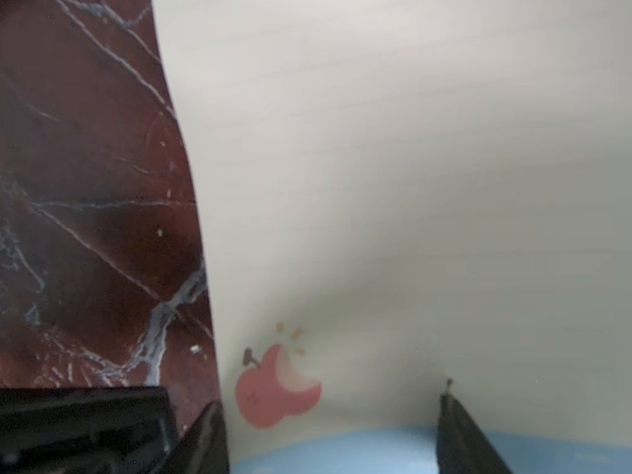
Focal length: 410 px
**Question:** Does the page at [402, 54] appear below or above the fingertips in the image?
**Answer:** above

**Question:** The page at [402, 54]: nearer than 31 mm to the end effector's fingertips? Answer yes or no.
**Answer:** no

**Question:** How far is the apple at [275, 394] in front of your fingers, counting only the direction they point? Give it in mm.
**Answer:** 7

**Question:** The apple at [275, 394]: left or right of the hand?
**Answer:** left

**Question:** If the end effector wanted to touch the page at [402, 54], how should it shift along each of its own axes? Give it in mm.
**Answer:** right by 14, up by 73 and forward by 21

